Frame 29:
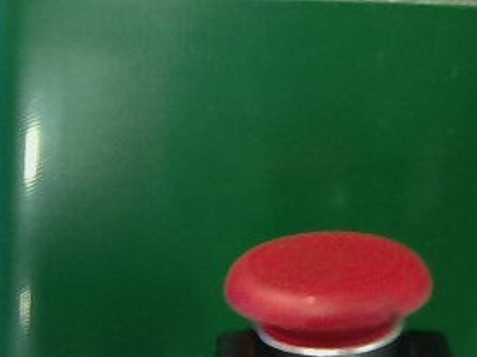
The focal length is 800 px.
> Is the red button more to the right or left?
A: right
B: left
A: right
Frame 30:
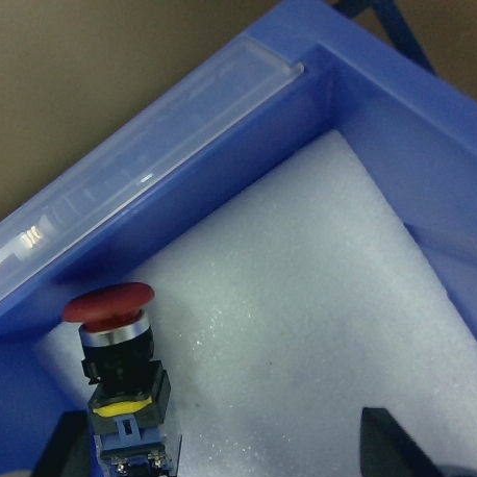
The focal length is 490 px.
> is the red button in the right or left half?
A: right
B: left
B: left
